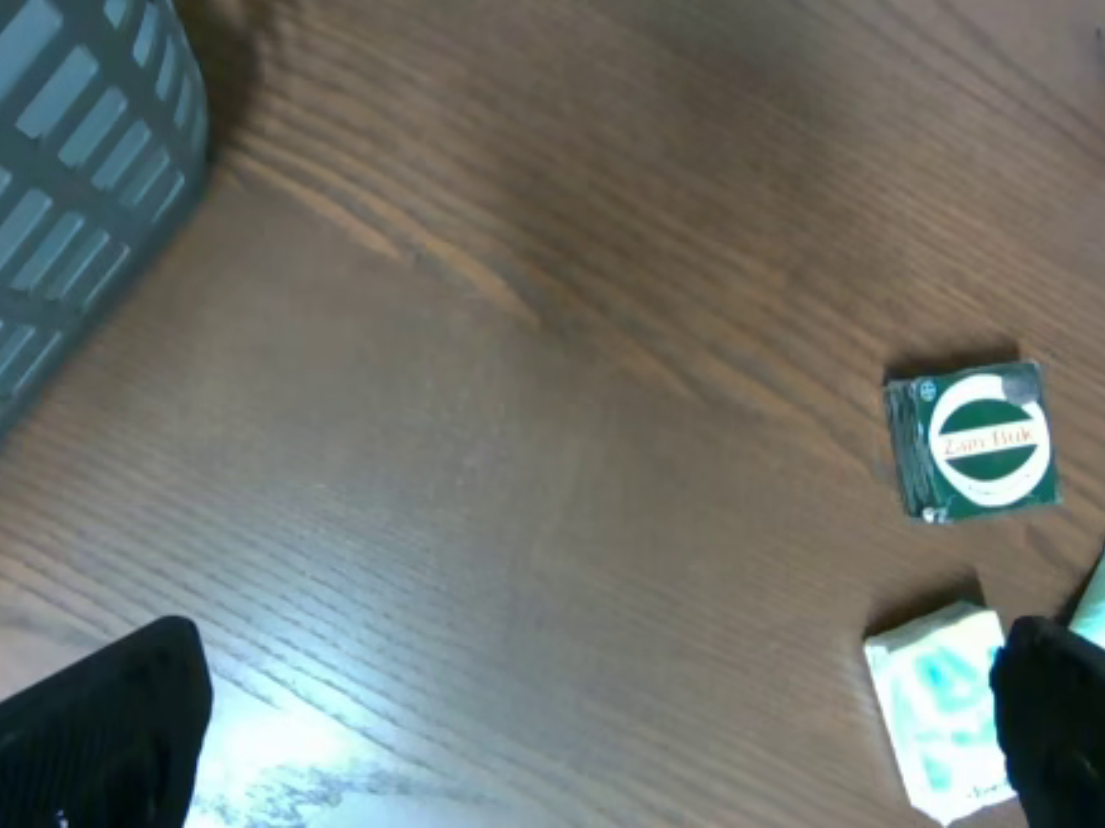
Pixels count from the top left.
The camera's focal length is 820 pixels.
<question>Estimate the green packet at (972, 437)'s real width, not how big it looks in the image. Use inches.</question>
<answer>2.5 inches</answer>
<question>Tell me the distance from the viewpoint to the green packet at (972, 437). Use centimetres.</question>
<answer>34.4 centimetres</answer>
